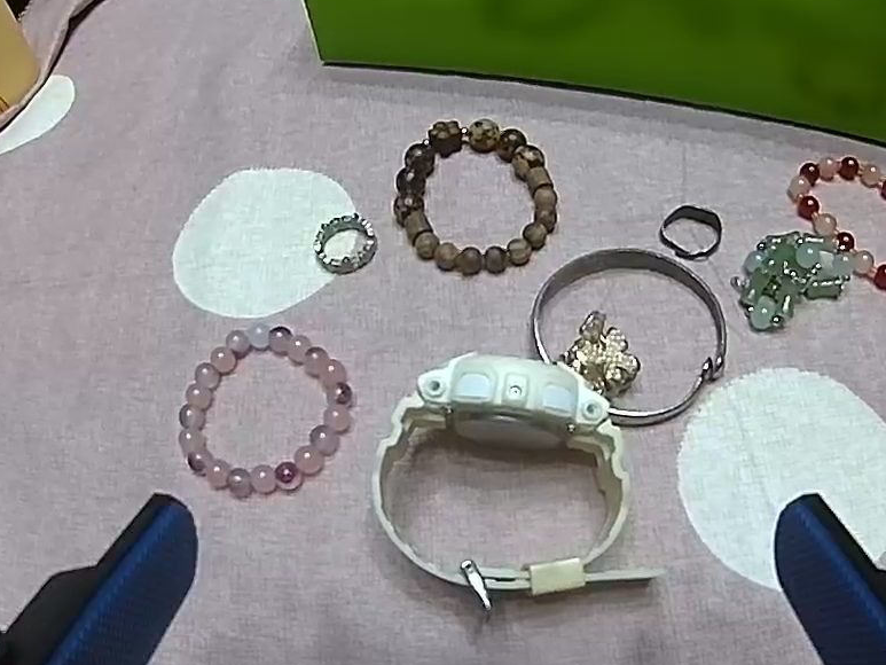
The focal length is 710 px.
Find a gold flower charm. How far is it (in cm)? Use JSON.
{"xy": [603, 356], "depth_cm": 19.8}
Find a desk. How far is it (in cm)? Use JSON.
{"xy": [23, 466], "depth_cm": 19.9}
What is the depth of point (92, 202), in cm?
26.7
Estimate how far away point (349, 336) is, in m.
0.22
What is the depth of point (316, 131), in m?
0.28
